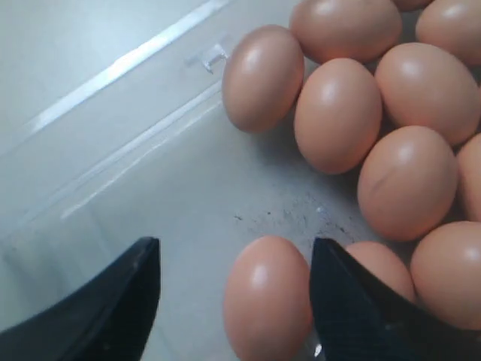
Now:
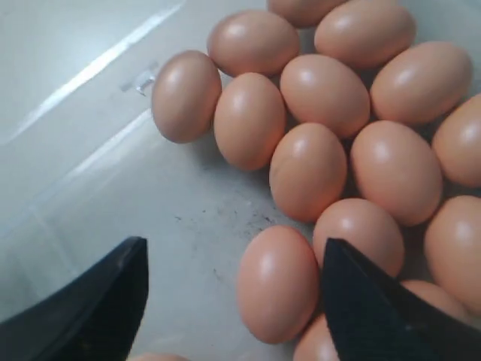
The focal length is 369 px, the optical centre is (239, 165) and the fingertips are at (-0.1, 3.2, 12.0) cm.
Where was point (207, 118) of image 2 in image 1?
[287, 107]
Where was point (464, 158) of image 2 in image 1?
out of view
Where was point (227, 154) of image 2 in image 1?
[308, 152]
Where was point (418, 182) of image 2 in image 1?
out of view
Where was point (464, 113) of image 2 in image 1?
out of view
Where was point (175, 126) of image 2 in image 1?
[249, 112]
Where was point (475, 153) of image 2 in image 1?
out of view
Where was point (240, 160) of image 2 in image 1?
[324, 161]
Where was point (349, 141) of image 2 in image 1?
[455, 151]
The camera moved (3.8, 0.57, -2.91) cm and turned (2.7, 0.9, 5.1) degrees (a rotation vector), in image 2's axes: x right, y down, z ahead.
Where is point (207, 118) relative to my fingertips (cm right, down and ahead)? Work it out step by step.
Match in image 1: (287, 107)
Lens distortion: small
Without the rotation = (287, 107) rotated by (-2.7, -0.9, -5.1) degrees = (276, 121)
Shift in x = 276 - 207 = 69 px
Pixels from centre = 276 - 239 = 37 px
Depth = (focal length × move right - pixels from centre × move ahead) / shift = (369 × 3.8 - 37 × (-2.91)) / 69 = (1402.2 - (-107.67)) / 69 = 1509.87 / 69 = 21.9 cm
Right of the camera = (x - centre x) × depth / focal length = (207 - 239) × 21.9 / 369 = -1.9 cm
Down from the camera = (y - centre y) × depth / focal length = (118 - 165) × 21.9 / 369 = -2.8 cm
Offset = (right, down, depth) - fingertips = (-1.9, -2.8, 21.9) - (-0.1, 3.2, 12.0) = (-1.8, -6.0, 9.9) cm
If I closed now, would that point be between the fingertips? no
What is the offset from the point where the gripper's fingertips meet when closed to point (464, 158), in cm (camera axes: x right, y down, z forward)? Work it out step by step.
Match in image 1: out of view, so can't triangulate
Depth ≈ 18.4 cm
Right of the camera ≈ 11.0 cm
Down from the camera ≈ -0.3 cm
Offset = (right, down, depth) - fingertips = (11.0, -0.3, 18.4) - (-0.1, 3.2, 12.0) = (11.1, -3.5, 6.4) cm
If I closed now, would that point be between the fingertips? no
